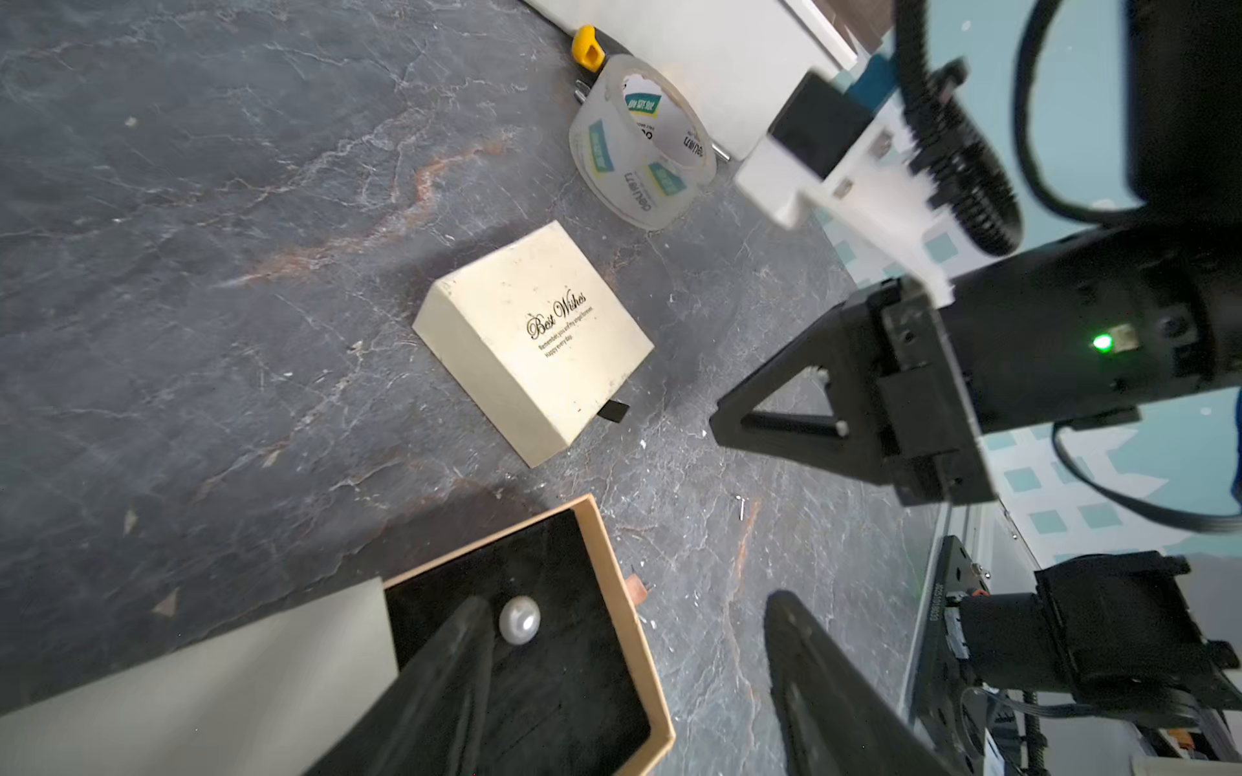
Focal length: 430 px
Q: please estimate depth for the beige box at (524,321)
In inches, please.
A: ~7.2 in
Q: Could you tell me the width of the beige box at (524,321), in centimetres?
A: ~8.3 cm
